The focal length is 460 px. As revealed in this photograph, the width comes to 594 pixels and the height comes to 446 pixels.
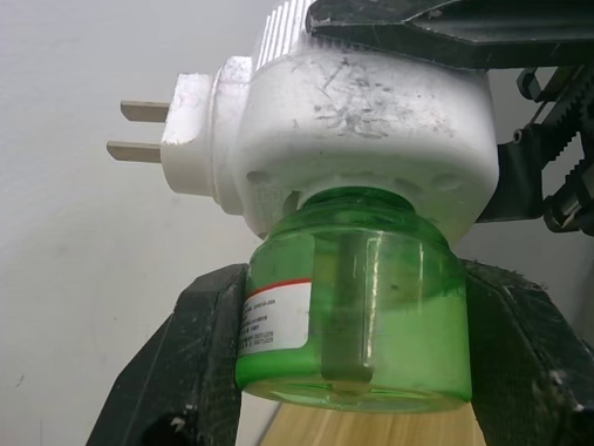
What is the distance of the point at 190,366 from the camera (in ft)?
0.206

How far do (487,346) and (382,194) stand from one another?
31mm

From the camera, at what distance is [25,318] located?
0.710 ft

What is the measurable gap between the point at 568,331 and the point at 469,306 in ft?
0.059

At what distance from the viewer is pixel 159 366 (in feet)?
0.209

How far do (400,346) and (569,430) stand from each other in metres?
0.024

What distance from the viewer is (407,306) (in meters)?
0.070

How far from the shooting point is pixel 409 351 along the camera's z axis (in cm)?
6.8

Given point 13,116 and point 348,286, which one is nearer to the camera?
point 348,286

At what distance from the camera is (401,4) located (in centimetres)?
8.1

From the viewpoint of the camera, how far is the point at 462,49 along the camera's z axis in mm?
78

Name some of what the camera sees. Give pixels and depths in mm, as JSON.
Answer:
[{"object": "green bottle", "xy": [352, 316], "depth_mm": 69}, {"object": "mosquito repellent heater", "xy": [347, 116], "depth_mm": 74}]

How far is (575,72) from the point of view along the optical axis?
0.325ft

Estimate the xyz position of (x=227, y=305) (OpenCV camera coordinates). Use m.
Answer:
(-0.012, 0.014, 0.077)

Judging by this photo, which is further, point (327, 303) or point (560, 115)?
point (560, 115)

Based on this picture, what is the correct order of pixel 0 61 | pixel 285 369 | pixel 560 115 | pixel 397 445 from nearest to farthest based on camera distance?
pixel 285 369 < pixel 560 115 < pixel 0 61 < pixel 397 445

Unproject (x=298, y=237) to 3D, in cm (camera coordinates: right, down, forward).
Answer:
(0.0, 0.2, 7.5)

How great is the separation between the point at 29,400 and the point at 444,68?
233 mm
